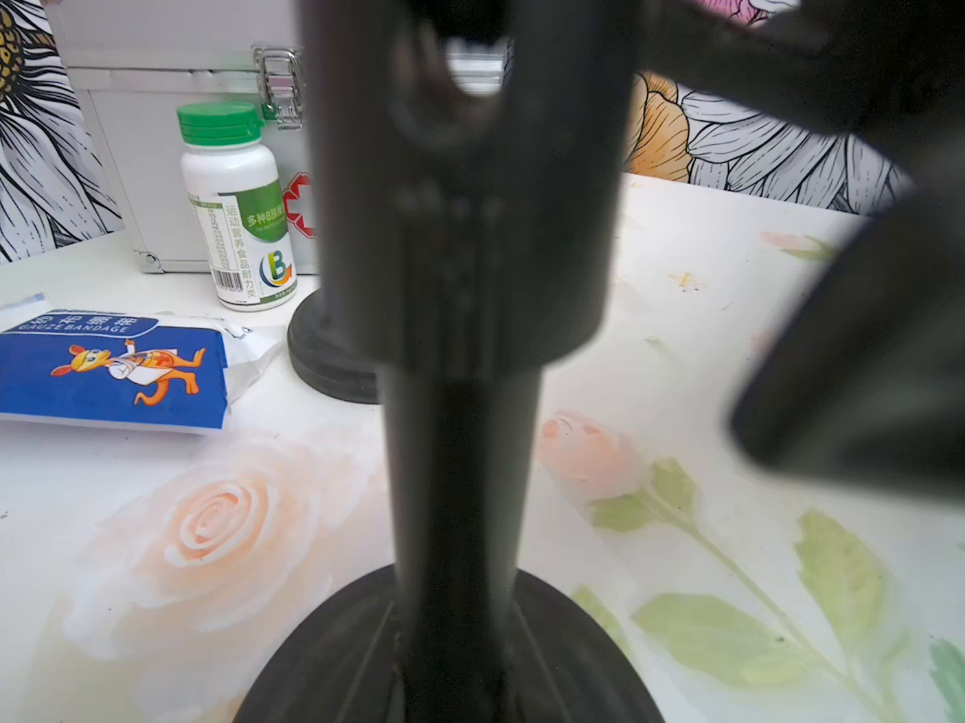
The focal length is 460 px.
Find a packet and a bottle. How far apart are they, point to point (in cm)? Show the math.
Packet: pixel (29, 360), depth ~ 19.5 cm
Bottle: pixel (231, 171), depth ~ 25.5 cm
Offset across the image ~ 11.3 cm
Depth offset = 25.5 - 19.5 = 6.0 cm
Total distance = sqrt(offset across the image**2 + depth offset**2) = sqrt(11.3**2 + 6.0**2) = 12.8 cm
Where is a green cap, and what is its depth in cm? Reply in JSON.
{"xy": [212, 123], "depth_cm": 24.9}
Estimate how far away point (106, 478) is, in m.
0.193
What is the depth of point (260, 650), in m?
0.143
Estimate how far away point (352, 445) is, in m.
0.210
